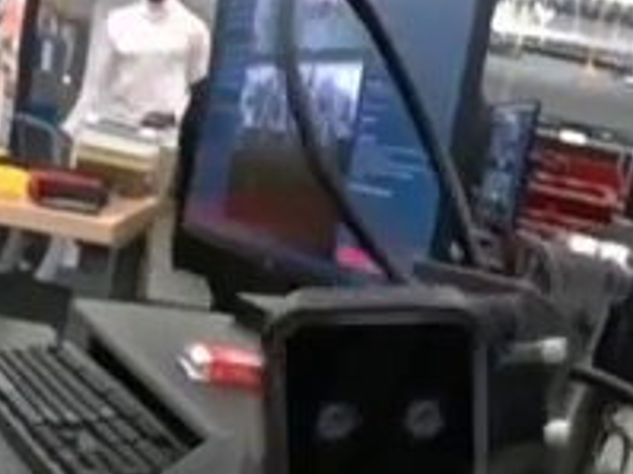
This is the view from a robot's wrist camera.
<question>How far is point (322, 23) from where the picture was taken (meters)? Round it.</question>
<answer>1.14 meters</answer>
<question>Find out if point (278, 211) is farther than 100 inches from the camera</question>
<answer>No</answer>
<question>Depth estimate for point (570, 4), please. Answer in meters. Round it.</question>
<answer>5.17 meters</answer>
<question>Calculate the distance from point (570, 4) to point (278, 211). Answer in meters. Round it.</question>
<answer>4.34 meters</answer>
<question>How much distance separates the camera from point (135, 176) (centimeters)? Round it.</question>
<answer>259 centimeters</answer>
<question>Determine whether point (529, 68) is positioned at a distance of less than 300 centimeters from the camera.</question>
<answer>No</answer>
